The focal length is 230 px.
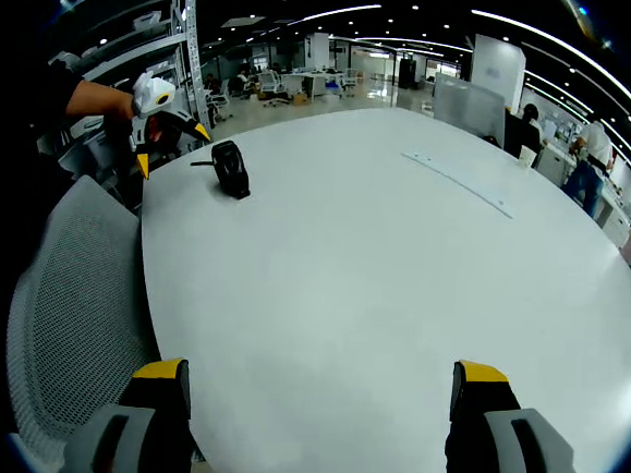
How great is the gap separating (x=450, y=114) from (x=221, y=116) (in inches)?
159.55

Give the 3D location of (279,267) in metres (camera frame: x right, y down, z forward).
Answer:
(-0.042, 0.036, 0.262)

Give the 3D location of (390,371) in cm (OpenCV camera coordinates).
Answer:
(6.7, 11.9, 17.2)

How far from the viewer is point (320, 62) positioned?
440.6cm

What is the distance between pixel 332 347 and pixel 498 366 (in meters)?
0.180

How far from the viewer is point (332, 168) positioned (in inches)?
16.61

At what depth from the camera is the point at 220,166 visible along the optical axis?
1.224 ft

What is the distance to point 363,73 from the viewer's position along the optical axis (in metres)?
4.582

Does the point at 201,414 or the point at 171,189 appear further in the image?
the point at 171,189

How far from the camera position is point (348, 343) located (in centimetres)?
19.5

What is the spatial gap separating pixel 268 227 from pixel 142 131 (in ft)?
1.023

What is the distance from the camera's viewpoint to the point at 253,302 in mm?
230

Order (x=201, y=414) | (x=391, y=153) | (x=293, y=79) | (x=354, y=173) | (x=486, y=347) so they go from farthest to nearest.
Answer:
(x=293, y=79) → (x=391, y=153) → (x=354, y=173) → (x=486, y=347) → (x=201, y=414)

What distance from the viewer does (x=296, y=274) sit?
0.837ft

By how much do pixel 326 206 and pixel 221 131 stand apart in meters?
3.408

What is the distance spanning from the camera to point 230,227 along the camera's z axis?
0.316 metres

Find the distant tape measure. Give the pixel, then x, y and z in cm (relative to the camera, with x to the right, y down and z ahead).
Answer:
(230, 168), at (-14.6, -11.9, 36.8)

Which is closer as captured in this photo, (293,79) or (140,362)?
(140,362)
